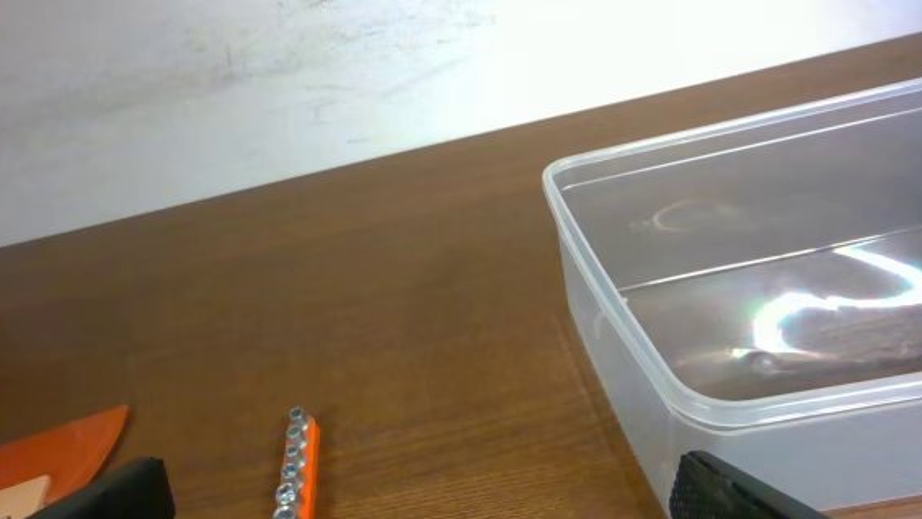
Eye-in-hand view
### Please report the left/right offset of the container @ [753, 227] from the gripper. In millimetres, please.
The off-center distance of the container @ [753, 227] from the gripper centerline is 202 mm to the right.

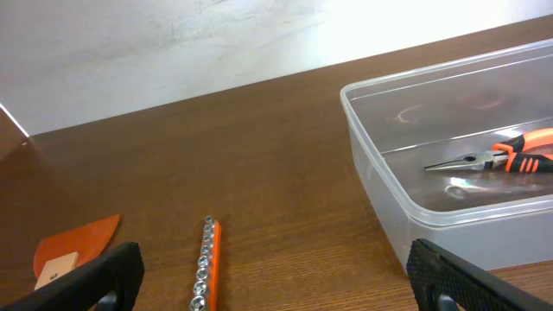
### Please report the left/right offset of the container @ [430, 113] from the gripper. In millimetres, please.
The off-center distance of the container @ [430, 113] from the gripper centerline is 175 mm to the right.

